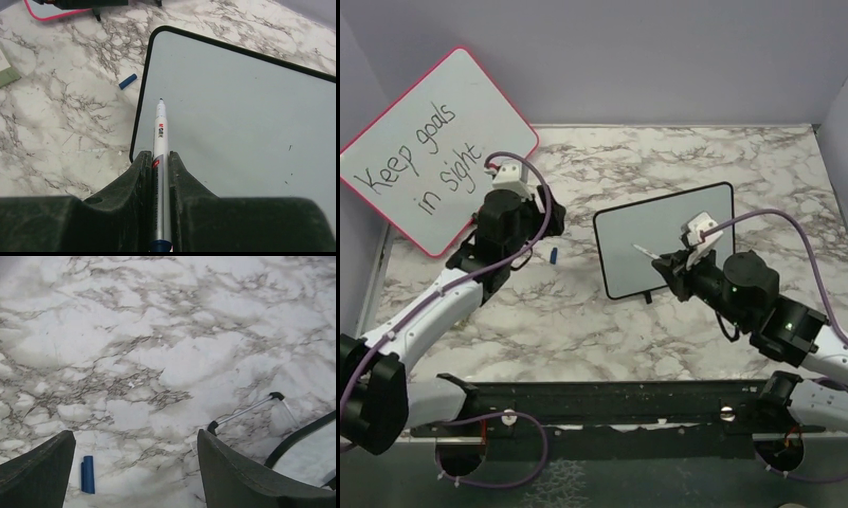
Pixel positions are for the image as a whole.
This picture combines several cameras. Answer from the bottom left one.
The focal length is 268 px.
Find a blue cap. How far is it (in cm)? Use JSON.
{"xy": [87, 474], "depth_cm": 29.5}
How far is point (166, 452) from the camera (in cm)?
34.4
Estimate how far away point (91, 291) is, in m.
0.381
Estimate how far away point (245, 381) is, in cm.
42.9
